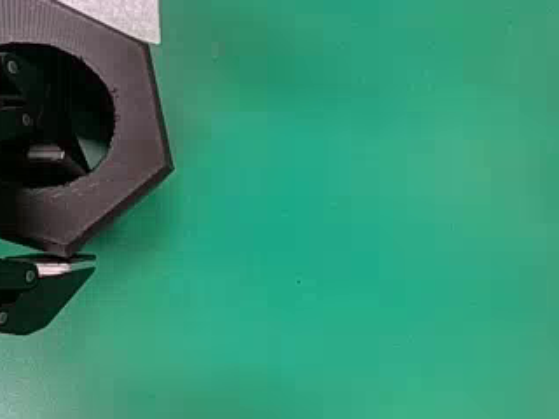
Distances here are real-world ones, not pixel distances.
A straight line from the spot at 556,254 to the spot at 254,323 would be 29 centimeters long.
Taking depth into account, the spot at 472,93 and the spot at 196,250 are 25 centimeters apart.
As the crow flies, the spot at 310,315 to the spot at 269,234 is 5 centimeters.
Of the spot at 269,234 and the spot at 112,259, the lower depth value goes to the spot at 112,259.
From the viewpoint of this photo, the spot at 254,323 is 20 centimeters away.
